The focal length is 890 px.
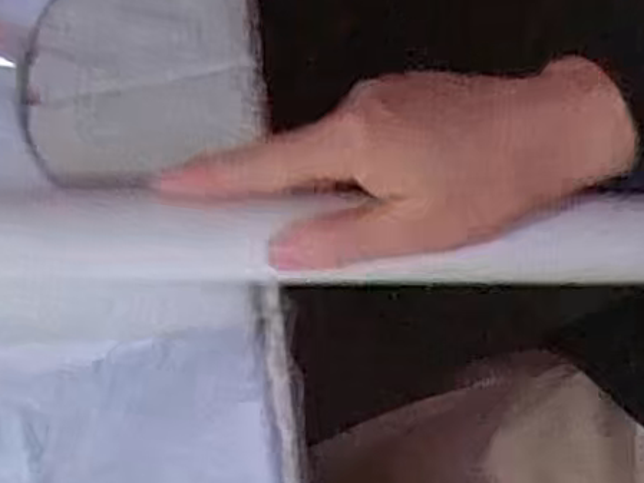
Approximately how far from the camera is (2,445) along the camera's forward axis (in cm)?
36.7

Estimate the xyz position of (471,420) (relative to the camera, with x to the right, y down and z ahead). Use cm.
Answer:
(8.3, 10.2, 49.3)

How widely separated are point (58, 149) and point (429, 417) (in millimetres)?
252

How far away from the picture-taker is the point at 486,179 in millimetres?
338

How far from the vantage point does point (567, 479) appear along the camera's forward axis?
435mm

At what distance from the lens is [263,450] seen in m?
0.37

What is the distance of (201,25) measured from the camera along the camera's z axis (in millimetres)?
481

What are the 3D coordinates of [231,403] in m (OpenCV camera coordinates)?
(-0.040, 0.071, 0.379)

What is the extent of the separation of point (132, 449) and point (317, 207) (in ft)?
0.42

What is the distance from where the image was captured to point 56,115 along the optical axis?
0.45 m

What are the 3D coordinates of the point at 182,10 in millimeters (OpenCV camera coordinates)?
(-76, -122, 488)

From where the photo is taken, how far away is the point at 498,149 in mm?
339

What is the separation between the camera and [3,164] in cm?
43.4

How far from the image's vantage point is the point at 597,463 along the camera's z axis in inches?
17.15
